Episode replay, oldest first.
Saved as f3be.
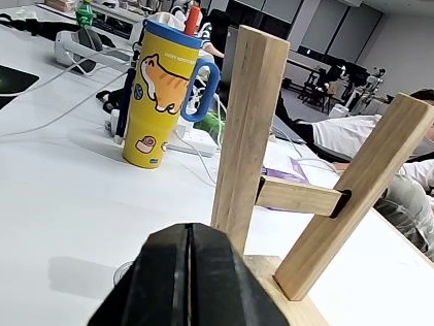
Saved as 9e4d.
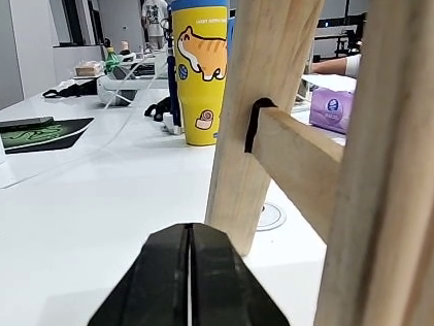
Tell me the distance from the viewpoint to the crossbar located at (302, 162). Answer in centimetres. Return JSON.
{"value_cm": 10.8}
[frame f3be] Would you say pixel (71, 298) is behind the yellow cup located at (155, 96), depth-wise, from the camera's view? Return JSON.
{"value": false}
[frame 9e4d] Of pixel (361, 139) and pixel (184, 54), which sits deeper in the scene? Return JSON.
{"value": "pixel (184, 54)"}
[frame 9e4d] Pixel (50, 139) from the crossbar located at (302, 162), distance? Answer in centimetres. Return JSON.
{"value_cm": 63.0}
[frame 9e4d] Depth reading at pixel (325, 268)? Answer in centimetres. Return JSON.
{"value_cm": 7.0}
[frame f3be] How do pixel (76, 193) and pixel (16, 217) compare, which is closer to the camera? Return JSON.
{"value": "pixel (16, 217)"}
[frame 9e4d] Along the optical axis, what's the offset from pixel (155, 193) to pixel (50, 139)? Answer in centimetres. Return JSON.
{"value_cm": 26.2}
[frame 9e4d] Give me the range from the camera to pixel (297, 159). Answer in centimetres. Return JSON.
{"value_cm": 11.2}
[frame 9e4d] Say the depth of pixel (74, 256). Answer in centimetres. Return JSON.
{"value_cm": 24.0}
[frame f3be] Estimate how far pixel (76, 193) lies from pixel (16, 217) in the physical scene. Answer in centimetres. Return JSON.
{"value_cm": 8.7}
